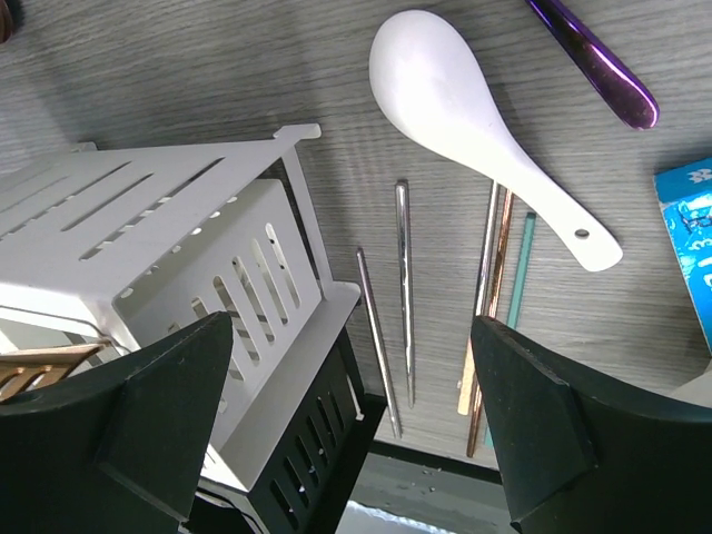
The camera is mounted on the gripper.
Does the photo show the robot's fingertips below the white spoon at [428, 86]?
Yes.
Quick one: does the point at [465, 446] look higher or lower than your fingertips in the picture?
In the picture, the point at [465, 446] appears lower than the fingertips.
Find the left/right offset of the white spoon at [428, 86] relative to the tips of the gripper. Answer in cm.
Measured sideways from the fingers, the position of the white spoon at [428, 86] is 2.9 centimeters to the right.
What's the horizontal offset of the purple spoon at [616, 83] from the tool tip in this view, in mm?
For the fingers to line up with the purple spoon at [616, 83], the hand should shift 93 millimeters to the right.
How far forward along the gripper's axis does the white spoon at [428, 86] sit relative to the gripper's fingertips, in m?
The gripper's remaining advance to be level with the white spoon at [428, 86] is 0.073 meters.
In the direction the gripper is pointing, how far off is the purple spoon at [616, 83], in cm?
The forward offset of the purple spoon at [616, 83] from the gripper's fingertips along the gripper's pointing direction is 6.4 centimeters.
